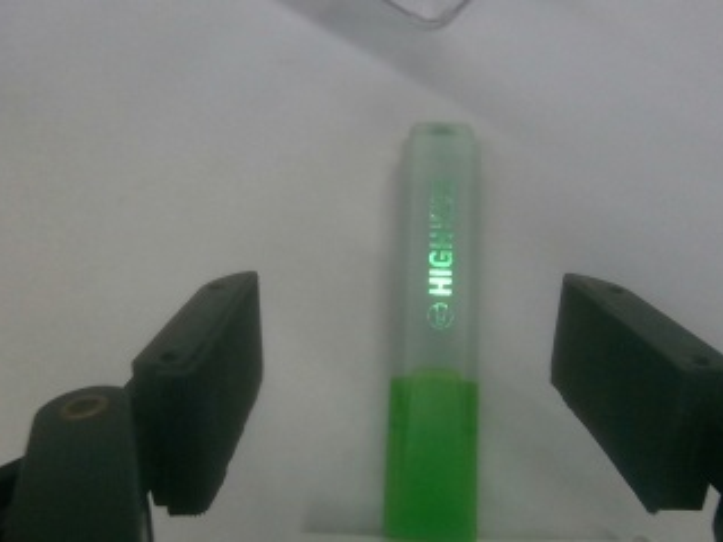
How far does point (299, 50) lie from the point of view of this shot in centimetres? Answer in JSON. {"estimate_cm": 18.8}
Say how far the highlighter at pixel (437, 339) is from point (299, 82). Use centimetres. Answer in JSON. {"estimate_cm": 11.1}
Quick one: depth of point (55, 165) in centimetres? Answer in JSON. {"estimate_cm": 17.8}
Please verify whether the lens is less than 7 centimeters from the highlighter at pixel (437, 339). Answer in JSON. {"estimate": false}
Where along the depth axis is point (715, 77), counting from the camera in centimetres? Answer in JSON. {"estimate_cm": 17.3}
